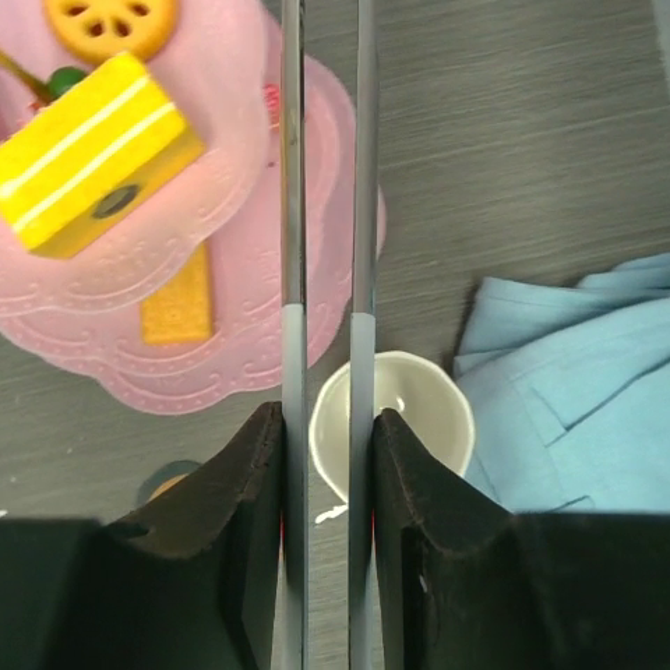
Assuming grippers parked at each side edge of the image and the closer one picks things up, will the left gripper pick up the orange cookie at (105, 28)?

yes

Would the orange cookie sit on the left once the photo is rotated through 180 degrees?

no

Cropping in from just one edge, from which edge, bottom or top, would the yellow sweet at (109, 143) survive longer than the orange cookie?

top

